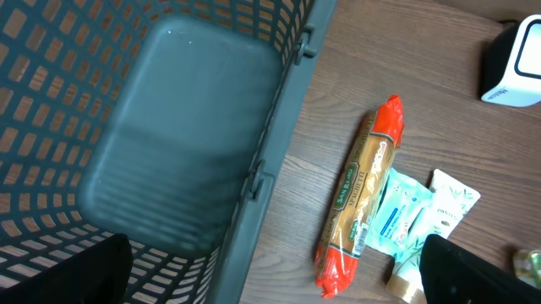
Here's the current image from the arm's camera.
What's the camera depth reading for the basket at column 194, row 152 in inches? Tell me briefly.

The basket at column 194, row 152 sits about 16.9in away.

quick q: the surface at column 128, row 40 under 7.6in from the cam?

Nope.

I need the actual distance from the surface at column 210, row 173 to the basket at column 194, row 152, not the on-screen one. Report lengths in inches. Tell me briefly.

~1.7in

